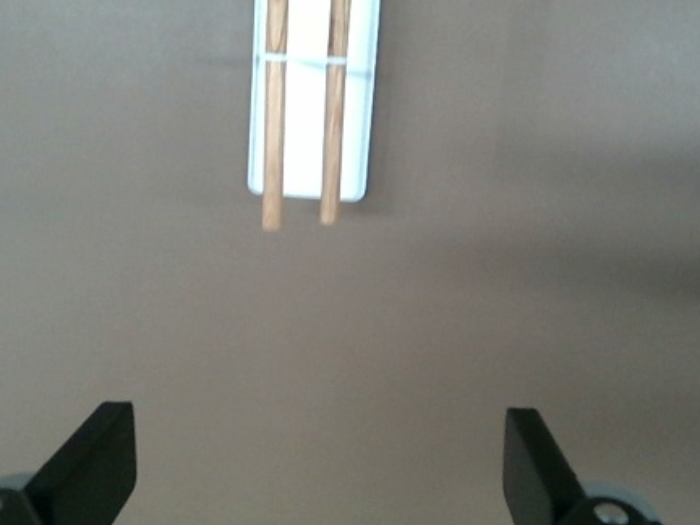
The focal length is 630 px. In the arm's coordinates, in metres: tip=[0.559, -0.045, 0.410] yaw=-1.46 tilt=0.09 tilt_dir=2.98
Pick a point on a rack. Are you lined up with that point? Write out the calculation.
Rack: pixel (313, 39)
Spot straight below the gripper: (359, 197)
Gap right in the image ≈ -0.036 m
Gap up in the image ≈ 0.139 m
Image right, in the arm's axes = (cos(yaw), sin(yaw)) = (cos(-1.46), sin(-1.46)) = (0.111, -0.994)
Image up, in the arm's axes = (-sin(yaw), cos(yaw)) = (0.994, 0.111)
Move = gap right * image right + gap up * image up = -0.036 * (0.111, -0.994) + 0.139 * (0.994, 0.111) = (0.134, 0.051) m
New position = tip + move = (0.559, -0.045) + (0.134, 0.051) = (0.693, 0.006) m
Length of the move = sqrt(0.134^2 + 0.051^2) = 0.143 m
Lined up (within 0.02 m)? 0.143 >= 0.02, so no
